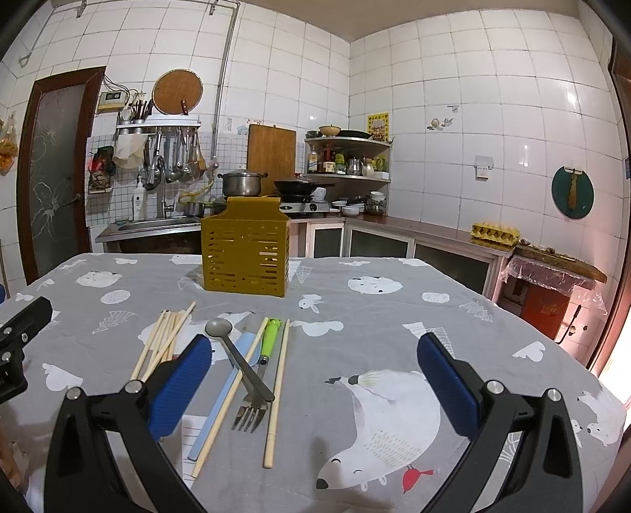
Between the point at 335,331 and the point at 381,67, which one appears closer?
the point at 335,331

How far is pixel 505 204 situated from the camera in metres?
1.291

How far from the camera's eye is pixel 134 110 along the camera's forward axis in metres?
1.059

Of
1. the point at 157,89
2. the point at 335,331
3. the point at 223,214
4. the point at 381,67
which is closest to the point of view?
the point at 335,331

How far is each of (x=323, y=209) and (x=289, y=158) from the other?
62.4 centimetres

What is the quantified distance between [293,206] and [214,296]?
1175mm

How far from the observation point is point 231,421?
16.5 cm

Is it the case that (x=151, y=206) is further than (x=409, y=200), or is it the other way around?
(x=409, y=200)

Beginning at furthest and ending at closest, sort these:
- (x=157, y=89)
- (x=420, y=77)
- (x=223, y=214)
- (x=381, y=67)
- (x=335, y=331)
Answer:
1. (x=381, y=67)
2. (x=420, y=77)
3. (x=157, y=89)
4. (x=223, y=214)
5. (x=335, y=331)

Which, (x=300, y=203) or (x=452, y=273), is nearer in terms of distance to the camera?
(x=452, y=273)

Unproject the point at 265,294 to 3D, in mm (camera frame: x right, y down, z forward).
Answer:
(-85, 65, 421)

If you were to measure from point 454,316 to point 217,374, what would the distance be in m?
0.360

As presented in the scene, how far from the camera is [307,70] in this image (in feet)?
5.973

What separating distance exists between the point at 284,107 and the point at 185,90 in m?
0.838

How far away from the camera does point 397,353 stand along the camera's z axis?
27.2cm

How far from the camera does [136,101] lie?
104.9cm

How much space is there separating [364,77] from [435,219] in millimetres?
1577

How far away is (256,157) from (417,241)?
1.292m

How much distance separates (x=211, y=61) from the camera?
4.292 feet

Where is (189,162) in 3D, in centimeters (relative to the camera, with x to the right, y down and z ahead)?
(-83.2, -62.9, 142.6)

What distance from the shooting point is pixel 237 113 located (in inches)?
62.23

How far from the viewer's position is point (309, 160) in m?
2.048

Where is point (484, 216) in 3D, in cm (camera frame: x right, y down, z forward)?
(117.5, -28.7, 143.2)
